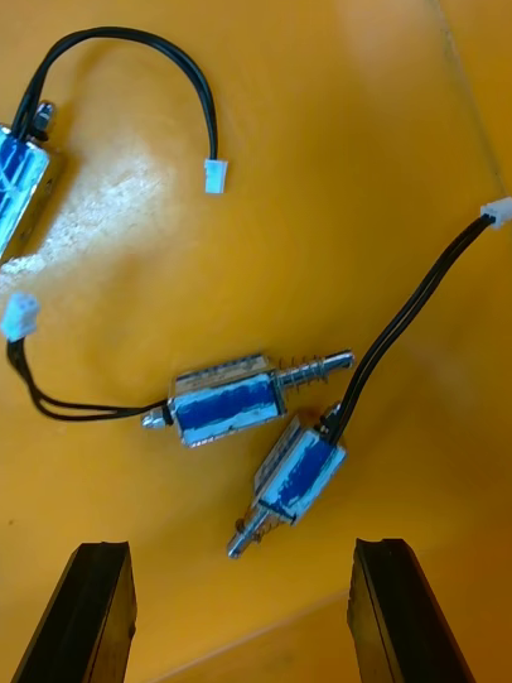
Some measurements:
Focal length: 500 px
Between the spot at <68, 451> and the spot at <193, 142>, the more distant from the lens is the spot at <68, 451>.
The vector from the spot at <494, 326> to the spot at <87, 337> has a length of 4.7 inches.
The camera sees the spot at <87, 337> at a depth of 5.5 inches.
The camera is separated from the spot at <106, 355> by 5.5 inches.
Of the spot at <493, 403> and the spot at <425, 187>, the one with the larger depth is the spot at <493, 403>.
